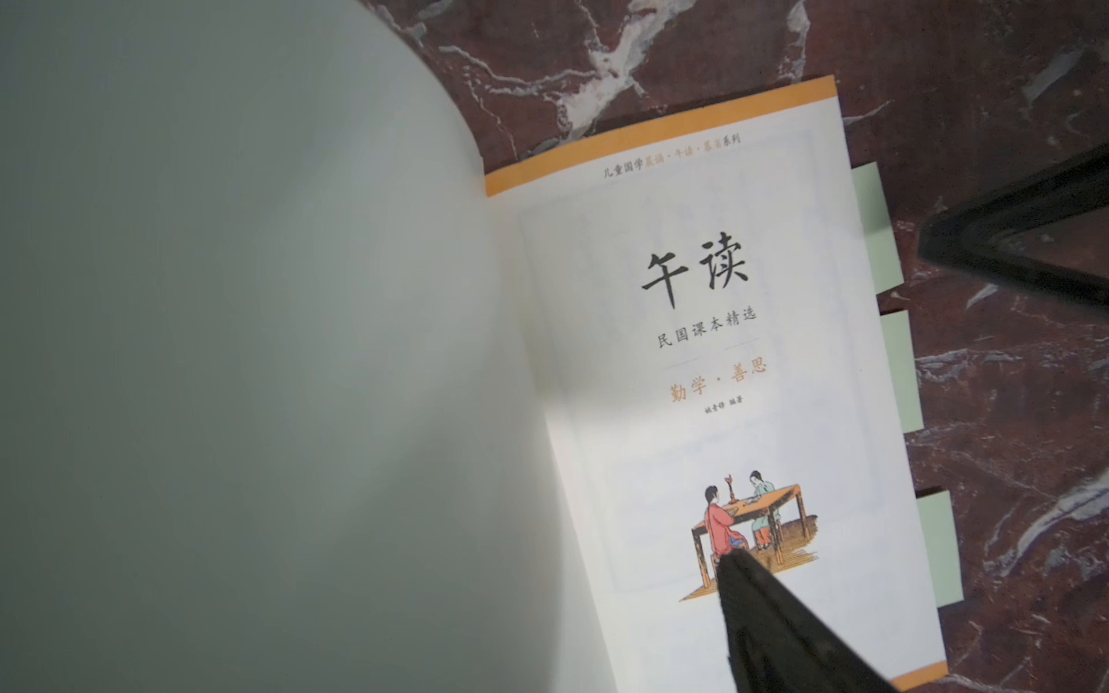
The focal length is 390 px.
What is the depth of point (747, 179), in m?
0.17
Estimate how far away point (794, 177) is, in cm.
16.8
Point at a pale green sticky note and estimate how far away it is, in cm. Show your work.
Pixel: (887, 275)
Edge pixels: (863, 165), (890, 288)
Apparent size = √((890 - 863)² + (288 - 165)²) = 126 px
Actual size ≈ 5.2 cm
Distance from the camera = focal length × actual size / apparent size = 390 × 5.2 / 126 = 16.1 cm
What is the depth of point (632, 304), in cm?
16.7
